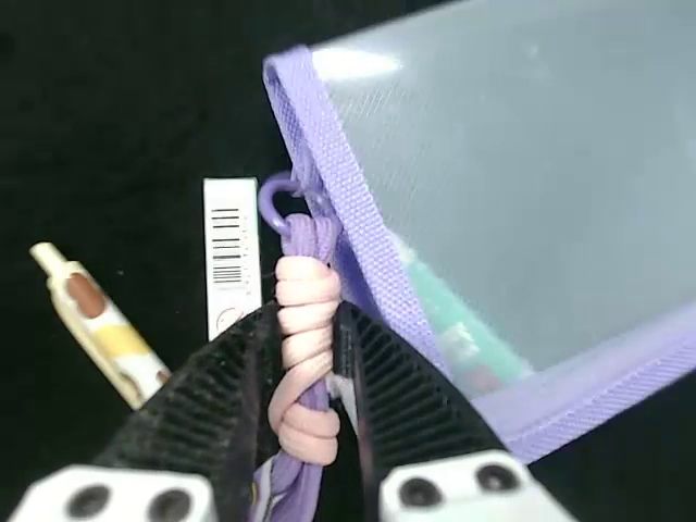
(1) What's nearer the camera in this picture, pixel (119, 456) or pixel (469, 325)?
Solution: Pixel (119, 456)
(2) How far from the camera would you say pixel (188, 424) is in mm?
Solution: 89 mm
(3) Estimate, in the real 3D scene, the distance from pixel (404, 127) to pixel (188, 424). Measure in mm.
Solution: 125 mm
(4) How far away does pixel (404, 127) sit from the point where this was shot in mm?
Solution: 175 mm
(5) So how far away from us is pixel (566, 322) in this picture in mm?
Solution: 172 mm
